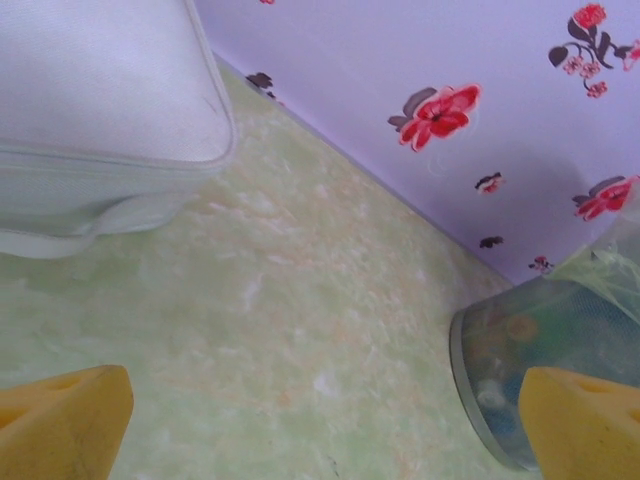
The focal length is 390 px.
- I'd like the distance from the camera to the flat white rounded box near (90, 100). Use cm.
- 19.6 centimetres
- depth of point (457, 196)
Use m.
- 0.626 metres
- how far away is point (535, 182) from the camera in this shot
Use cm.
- 59.7 centimetres
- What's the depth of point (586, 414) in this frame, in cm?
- 7.1 centimetres
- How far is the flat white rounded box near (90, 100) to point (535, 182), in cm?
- 60.0 centimetres
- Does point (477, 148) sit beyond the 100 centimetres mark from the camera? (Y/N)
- N
